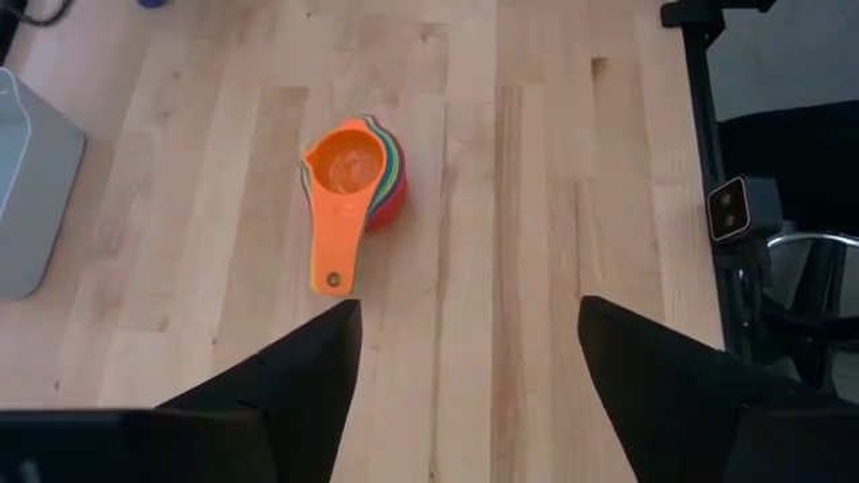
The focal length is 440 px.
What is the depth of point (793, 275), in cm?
105.1
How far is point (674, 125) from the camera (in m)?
0.40
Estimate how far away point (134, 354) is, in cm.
37.1
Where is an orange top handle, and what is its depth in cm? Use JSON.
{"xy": [344, 161], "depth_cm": 34.9}
